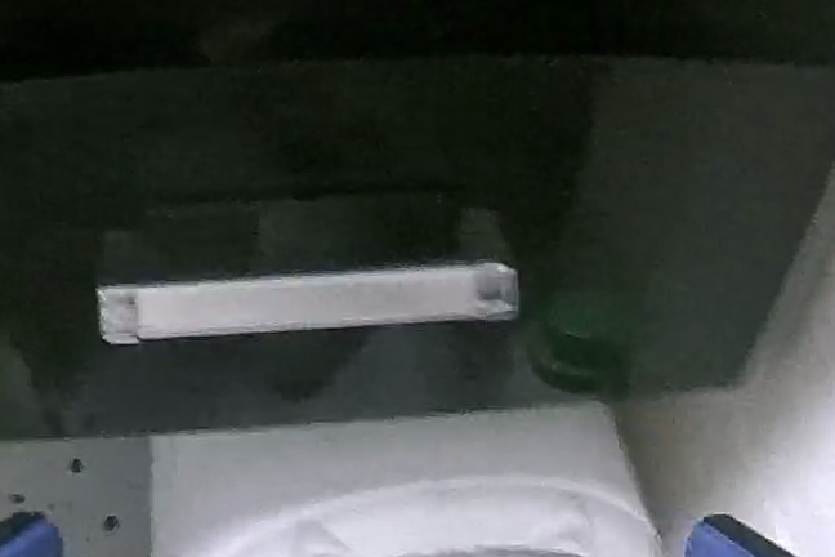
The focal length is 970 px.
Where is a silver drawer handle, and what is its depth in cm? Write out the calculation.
Location: (423, 289)
Opposite edges: (99, 316), (517, 288)
Apparent span = √((517 - 99)² + (316 - 288)²) = 419 px
True span ≈ 14.8 cm
Depth = focal length × true span / apparent span = 970 × 14.8 / 419 = 34.3 cm
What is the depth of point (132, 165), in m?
0.30
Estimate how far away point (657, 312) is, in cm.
39.8
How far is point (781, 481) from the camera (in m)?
0.46
